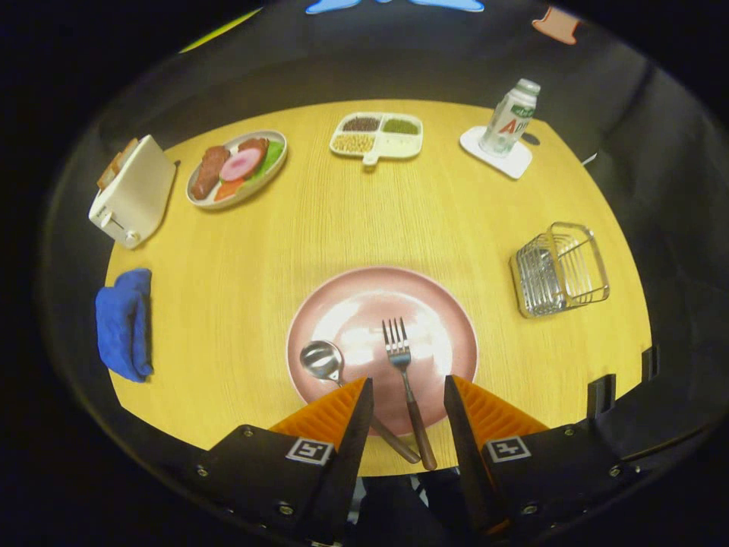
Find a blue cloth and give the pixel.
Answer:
(124, 323)

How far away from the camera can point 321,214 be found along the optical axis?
1.057ft

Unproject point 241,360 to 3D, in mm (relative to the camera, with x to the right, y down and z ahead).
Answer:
(-155, 116, 250)

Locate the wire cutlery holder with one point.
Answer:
[559, 269]

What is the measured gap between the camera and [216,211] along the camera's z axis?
335 mm

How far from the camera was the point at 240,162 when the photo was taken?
1.100ft

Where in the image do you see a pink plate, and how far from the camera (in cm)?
(443, 320), 25.1 cm

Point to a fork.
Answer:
(399,356)

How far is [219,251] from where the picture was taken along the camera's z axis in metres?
0.307

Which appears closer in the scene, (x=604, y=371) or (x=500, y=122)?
(x=604, y=371)

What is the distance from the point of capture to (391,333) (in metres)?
0.253

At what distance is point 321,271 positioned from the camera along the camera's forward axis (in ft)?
0.952

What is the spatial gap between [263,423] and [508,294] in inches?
14.32

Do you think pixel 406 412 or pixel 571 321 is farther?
pixel 571 321

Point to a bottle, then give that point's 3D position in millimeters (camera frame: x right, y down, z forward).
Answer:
(509, 119), at (228, -311, 280)

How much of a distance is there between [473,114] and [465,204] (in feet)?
1.197

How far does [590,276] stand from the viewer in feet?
0.891

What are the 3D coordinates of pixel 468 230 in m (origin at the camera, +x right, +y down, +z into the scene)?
(0.140, -0.069, 0.310)

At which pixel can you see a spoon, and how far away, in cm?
(322, 358), 23.1 cm

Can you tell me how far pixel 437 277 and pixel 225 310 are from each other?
0.273 meters

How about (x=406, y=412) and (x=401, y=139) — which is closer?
(x=406, y=412)

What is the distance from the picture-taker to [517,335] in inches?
9.97

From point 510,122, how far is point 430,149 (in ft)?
0.528
